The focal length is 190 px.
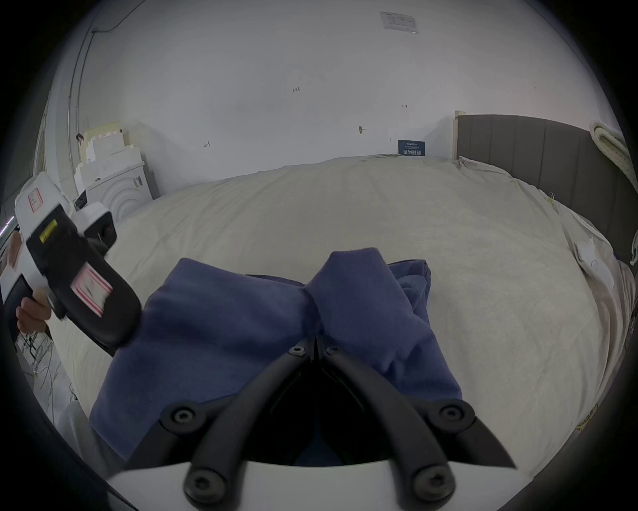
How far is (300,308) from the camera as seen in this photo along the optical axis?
0.128 m

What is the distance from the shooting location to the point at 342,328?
0.104m

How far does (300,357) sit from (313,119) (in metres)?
1.155

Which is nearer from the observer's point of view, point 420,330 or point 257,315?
point 420,330

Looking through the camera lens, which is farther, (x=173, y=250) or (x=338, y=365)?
(x=173, y=250)

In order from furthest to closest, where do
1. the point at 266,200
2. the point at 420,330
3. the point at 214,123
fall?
the point at 214,123, the point at 266,200, the point at 420,330

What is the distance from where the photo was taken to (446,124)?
0.800 m

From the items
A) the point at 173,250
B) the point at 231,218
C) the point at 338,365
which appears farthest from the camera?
the point at 231,218

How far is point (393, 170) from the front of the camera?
0.551 meters

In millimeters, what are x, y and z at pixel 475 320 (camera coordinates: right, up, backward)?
(134, -55, -120)

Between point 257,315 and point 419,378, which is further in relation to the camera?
point 257,315

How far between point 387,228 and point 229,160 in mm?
1194

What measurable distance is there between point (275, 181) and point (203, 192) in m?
0.369

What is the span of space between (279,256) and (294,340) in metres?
0.124

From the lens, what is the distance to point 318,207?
1.097ft

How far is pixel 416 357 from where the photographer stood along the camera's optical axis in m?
0.092

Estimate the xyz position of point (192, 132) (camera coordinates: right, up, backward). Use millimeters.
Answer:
(-866, 841, -919)

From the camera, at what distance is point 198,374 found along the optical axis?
0.103 meters

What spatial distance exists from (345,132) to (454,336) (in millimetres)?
1116

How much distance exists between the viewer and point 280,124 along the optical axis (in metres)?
0.914

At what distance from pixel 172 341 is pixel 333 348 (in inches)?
5.16

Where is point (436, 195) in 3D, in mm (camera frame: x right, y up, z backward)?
(248, 127, -338)

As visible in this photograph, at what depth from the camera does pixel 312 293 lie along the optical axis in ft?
0.418
